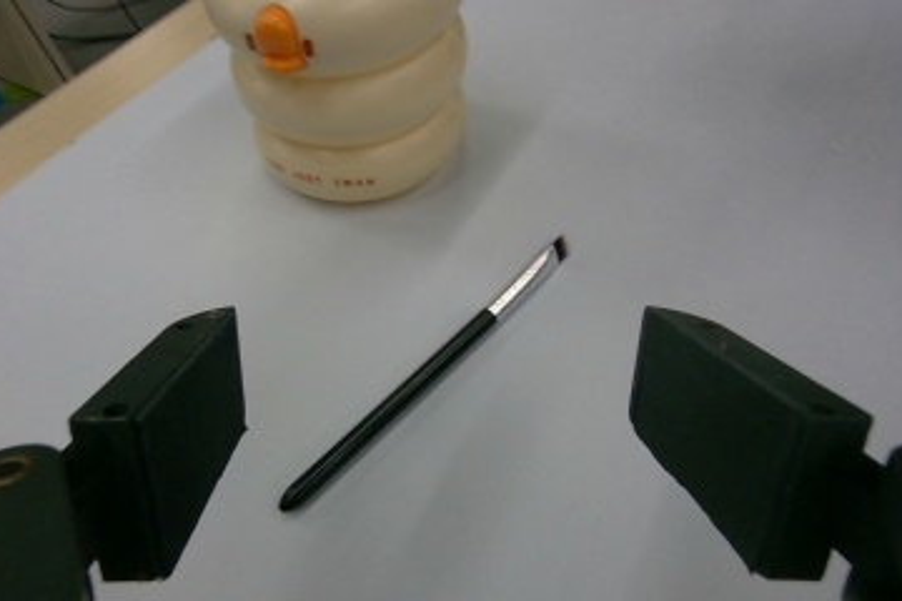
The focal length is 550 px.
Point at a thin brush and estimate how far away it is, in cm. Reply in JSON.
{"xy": [424, 374], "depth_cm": 20.0}
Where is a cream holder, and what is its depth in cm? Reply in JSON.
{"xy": [352, 93], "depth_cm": 20.6}
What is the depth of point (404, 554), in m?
0.170
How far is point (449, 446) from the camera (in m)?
0.189
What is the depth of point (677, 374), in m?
0.091
